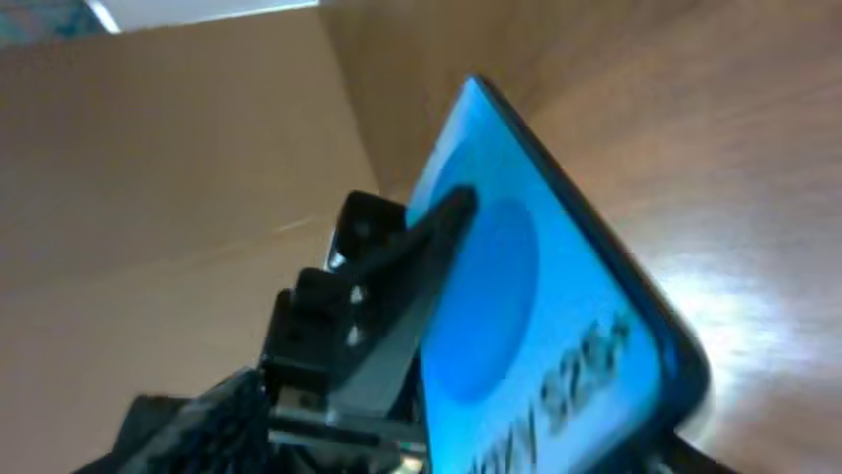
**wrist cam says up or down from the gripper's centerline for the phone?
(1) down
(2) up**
2

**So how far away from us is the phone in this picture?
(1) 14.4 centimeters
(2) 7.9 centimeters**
2

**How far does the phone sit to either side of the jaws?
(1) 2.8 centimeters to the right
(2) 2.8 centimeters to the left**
1

